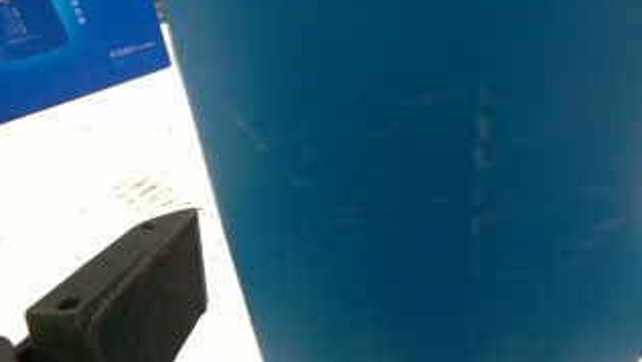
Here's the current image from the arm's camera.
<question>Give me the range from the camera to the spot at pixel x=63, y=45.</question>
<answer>416 millimeters.</answer>
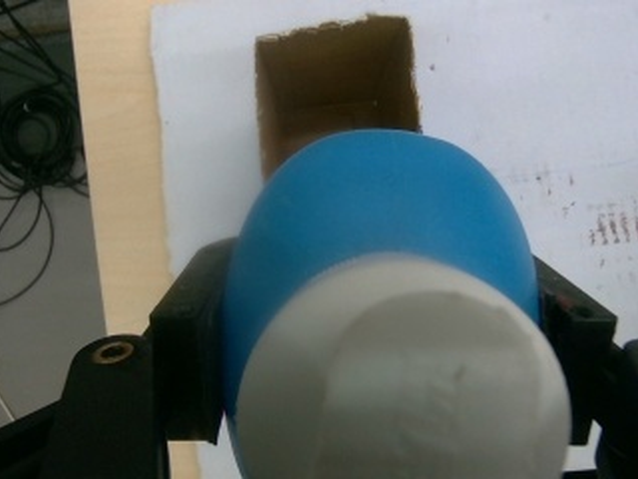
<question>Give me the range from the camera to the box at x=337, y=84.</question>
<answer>364 millimeters.</answer>
